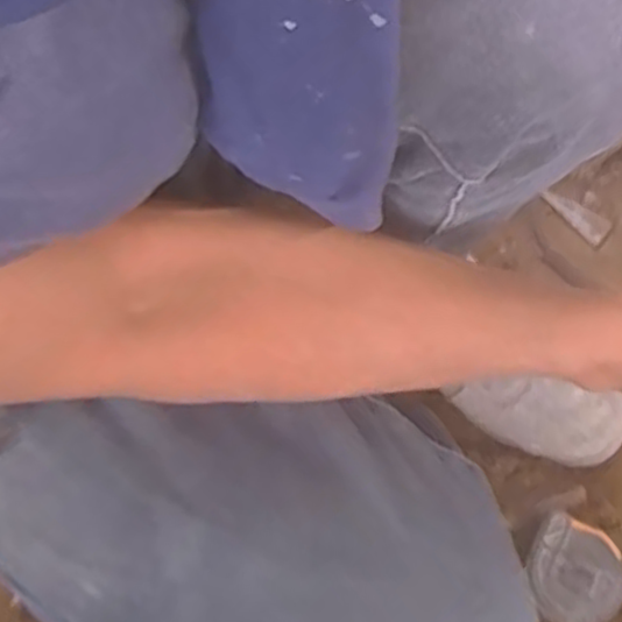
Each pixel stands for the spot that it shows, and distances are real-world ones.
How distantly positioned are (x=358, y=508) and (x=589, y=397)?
0.983 feet

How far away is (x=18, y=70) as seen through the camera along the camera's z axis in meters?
0.172

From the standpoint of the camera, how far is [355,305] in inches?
14.32

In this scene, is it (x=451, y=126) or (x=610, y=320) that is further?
(x=610, y=320)

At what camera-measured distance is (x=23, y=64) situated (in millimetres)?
173

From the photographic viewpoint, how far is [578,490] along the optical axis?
64.0cm

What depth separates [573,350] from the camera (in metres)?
0.378

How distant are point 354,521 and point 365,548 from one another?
0.012 metres

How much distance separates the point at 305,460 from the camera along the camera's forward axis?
1.307 ft

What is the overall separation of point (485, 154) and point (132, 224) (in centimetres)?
13.9

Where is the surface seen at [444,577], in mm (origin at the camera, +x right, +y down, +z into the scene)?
(61, 118, 388)

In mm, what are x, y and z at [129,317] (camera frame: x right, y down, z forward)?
(-65, 1, 336)

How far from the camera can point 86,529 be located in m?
0.395

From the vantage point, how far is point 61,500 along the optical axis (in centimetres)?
39.8

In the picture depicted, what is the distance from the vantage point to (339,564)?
0.381 metres

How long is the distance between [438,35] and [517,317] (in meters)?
0.157

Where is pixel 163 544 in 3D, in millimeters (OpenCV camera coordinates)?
(-58, 95, 381)

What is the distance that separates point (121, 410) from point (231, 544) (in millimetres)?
74

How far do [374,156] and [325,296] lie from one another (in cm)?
9.5
